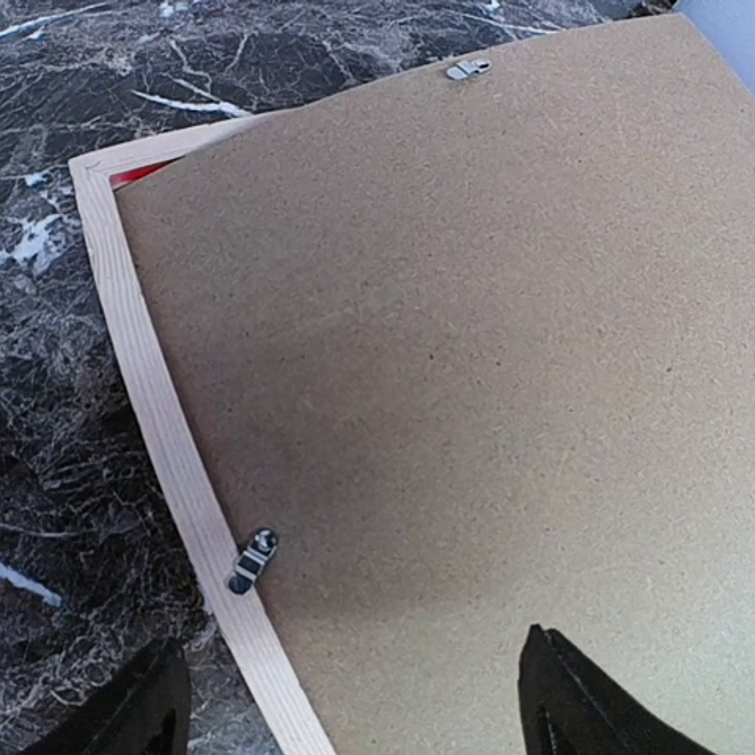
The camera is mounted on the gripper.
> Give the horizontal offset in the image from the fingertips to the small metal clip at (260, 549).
left: 0.029 metres
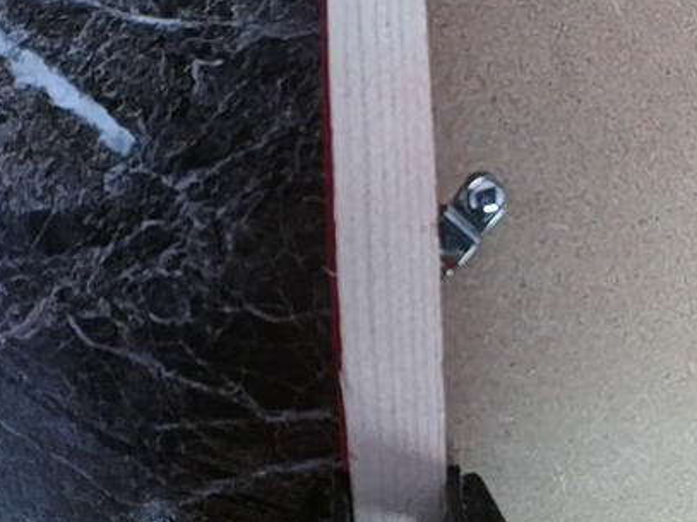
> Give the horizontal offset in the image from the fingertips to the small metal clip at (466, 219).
right: 0.011 metres
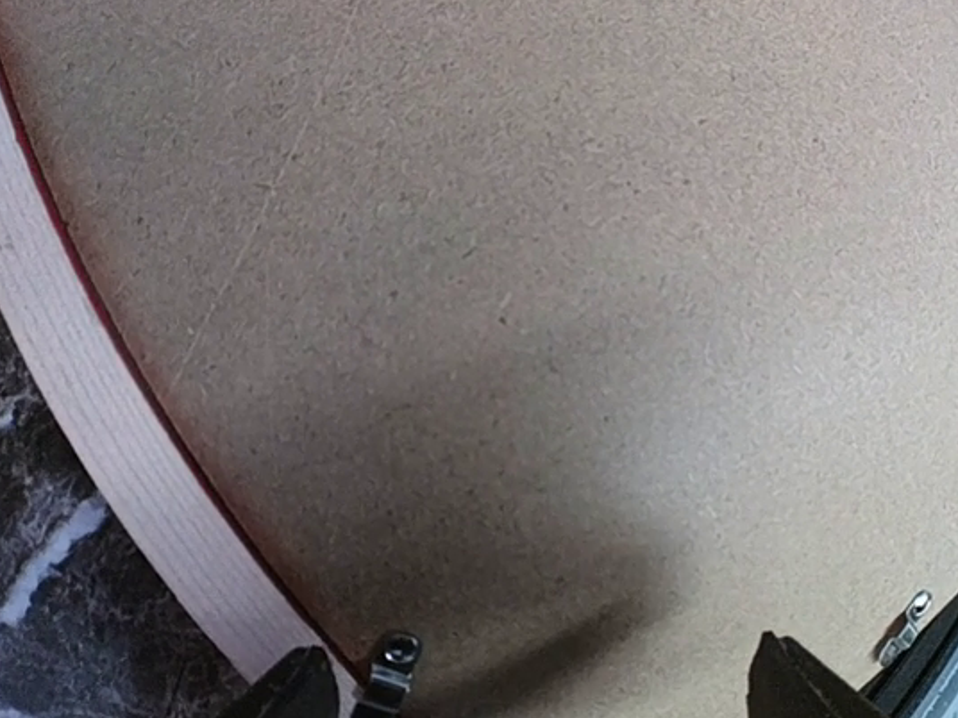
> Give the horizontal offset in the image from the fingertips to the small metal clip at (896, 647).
right: 0.097 metres
